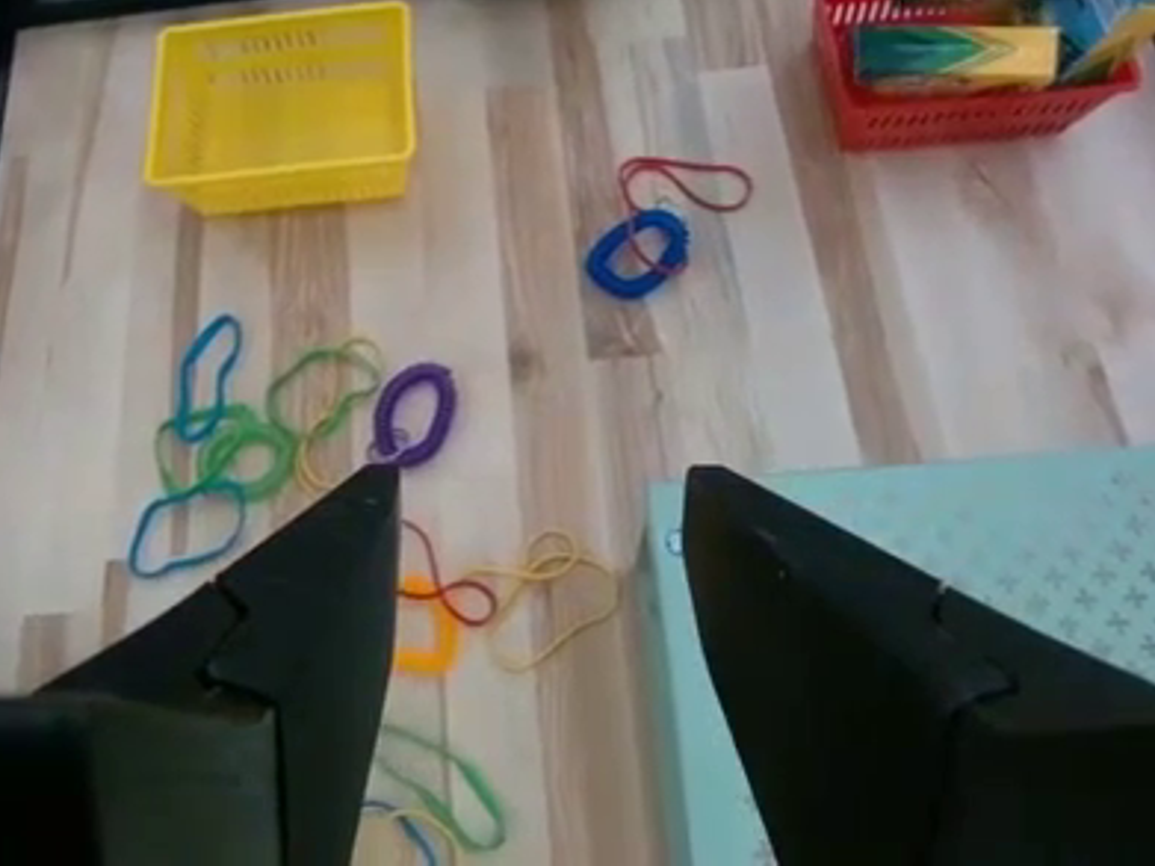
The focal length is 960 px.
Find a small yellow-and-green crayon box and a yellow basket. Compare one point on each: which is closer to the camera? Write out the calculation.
Small yellow-and-green crayon box: pixel (914, 57), depth ≈ 49.2 cm
Yellow basket: pixel (285, 87), depth ≈ 61.0 cm
Compare the depths: 49.2 < 61.0
Answer: small yellow-and-green crayon box
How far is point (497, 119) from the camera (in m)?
0.595
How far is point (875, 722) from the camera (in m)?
0.066
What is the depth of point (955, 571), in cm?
33.3
